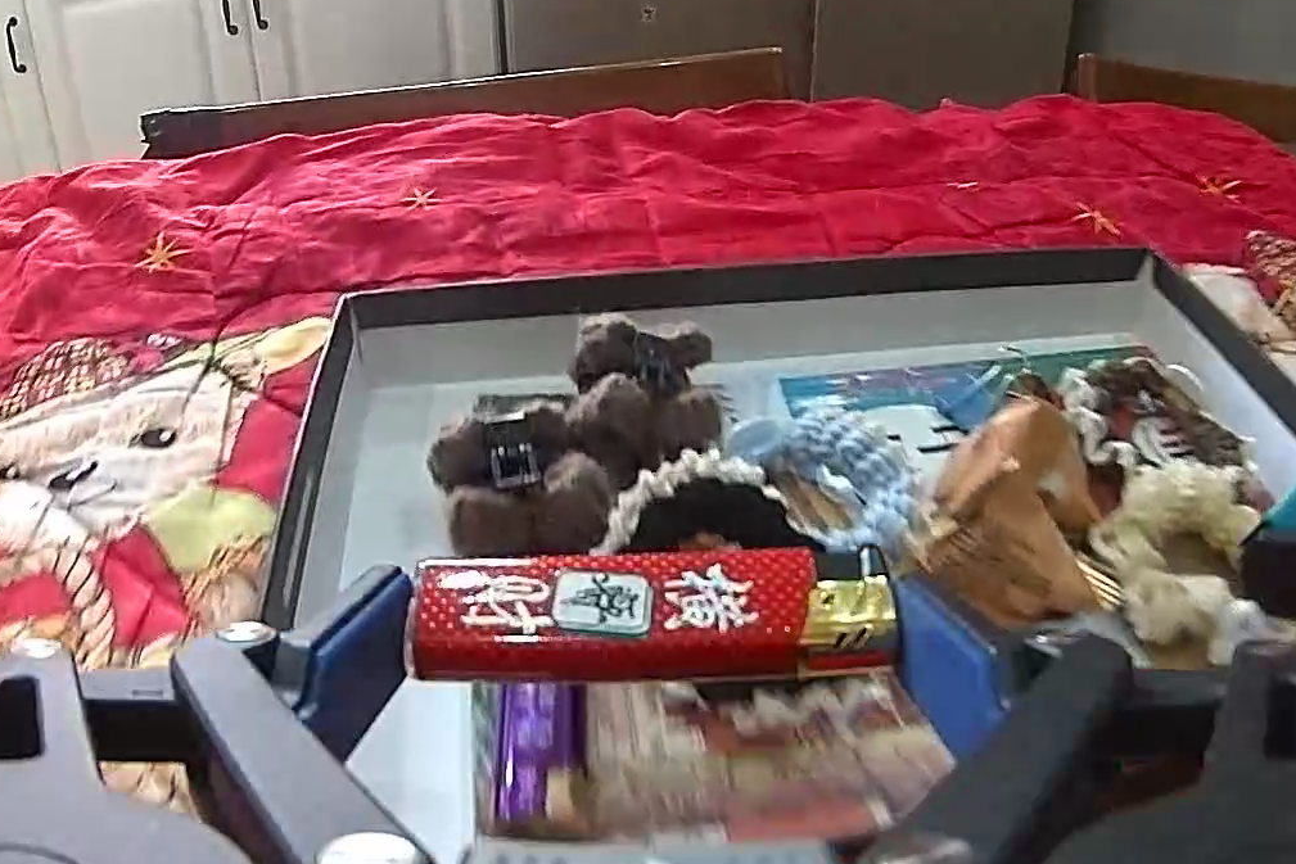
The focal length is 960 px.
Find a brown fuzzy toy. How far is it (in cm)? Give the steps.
Pixel: (558, 515)
Edge pixels: (447, 500), (602, 469)
Size in the image = √((602 − 447)² + (500 − 469)²) = 158 px
Actual size ≈ 4.2 cm
Distance = focal length × actual size / size in the image = 960 × 4.2 / 158 = 25.5 cm
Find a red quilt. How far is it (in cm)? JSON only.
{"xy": [36, 416], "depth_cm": 32.4}
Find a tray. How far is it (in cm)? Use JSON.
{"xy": [407, 365], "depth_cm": 32.8}
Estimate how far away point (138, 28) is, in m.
1.501
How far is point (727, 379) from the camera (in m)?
0.334
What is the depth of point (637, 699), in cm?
22.8
